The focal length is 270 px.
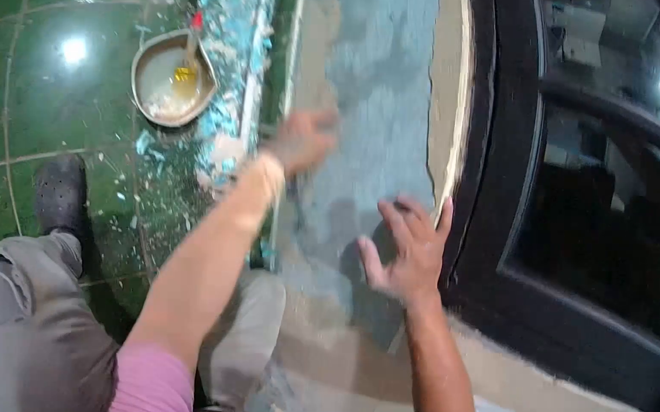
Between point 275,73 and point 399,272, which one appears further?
point 275,73

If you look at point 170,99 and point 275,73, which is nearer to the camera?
point 170,99

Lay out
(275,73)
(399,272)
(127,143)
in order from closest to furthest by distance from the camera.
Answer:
(399,272) < (127,143) < (275,73)

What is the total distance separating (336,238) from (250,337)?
27.2cm

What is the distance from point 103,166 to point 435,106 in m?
0.58

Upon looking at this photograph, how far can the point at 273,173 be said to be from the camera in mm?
308

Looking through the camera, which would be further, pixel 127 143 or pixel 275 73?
pixel 275 73

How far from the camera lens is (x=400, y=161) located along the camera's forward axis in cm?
36.5

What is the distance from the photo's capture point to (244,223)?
0.29 meters

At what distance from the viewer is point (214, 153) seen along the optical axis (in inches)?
21.68

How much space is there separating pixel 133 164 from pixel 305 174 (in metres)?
0.38

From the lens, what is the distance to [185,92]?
0.43 metres

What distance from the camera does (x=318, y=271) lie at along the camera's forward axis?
527mm

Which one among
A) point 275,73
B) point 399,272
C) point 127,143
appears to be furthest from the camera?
point 275,73

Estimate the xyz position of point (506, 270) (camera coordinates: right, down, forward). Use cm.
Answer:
(24.0, 8.7, 29.1)

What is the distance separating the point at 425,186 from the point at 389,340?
27.5cm

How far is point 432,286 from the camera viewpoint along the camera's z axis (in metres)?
0.32

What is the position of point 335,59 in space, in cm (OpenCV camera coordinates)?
(1.4, -25.6, 41.1)

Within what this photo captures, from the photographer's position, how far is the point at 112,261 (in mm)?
436

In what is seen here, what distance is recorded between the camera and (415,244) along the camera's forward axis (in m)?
0.30

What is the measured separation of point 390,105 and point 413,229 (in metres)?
0.18

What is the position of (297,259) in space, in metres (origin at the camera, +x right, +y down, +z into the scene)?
(-0.071, 0.119, 0.574)

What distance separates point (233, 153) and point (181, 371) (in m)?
0.50
